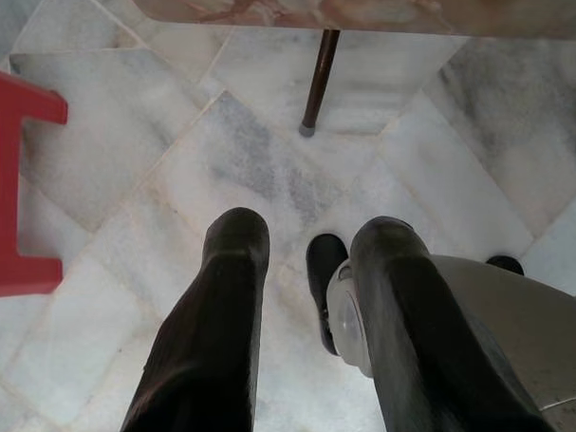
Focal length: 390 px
I'd like the distance from the camera to point (305, 336). Roughly is fine. Tell me briefly.

I'd estimate 63 cm.

Which has the lower depth value, the red stool at (13, 177) or point (493, 161)? Tell me briefly.

Going with the red stool at (13, 177).

please estimate depth for the grey-white marble floor at (170, 177)
Roughly is fine. Tell me briefly.

Roughly 65 cm.

